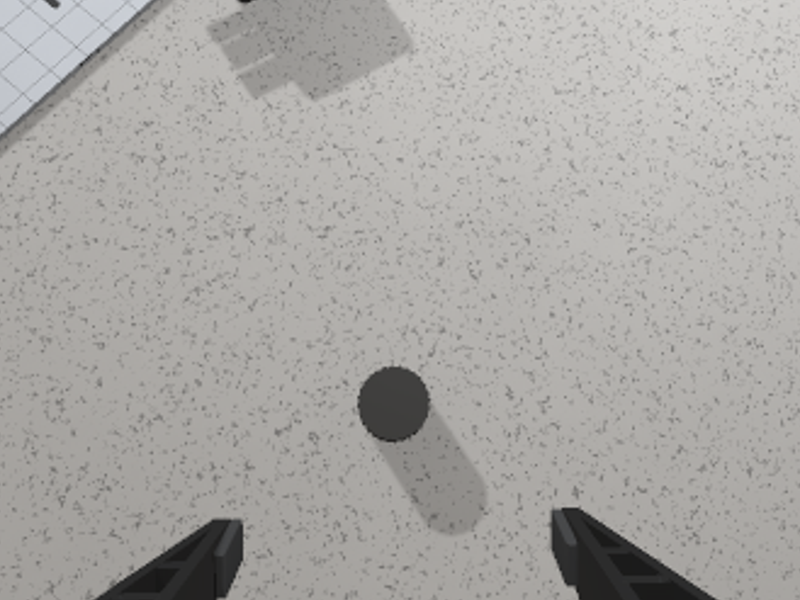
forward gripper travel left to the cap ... 8.3 centimeters
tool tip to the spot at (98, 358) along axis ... 10.3 centimeters
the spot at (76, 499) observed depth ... 24.6 centimeters
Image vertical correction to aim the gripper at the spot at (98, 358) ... up
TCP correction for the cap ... left by 0.2 centimeters; up by 0.3 centimeters
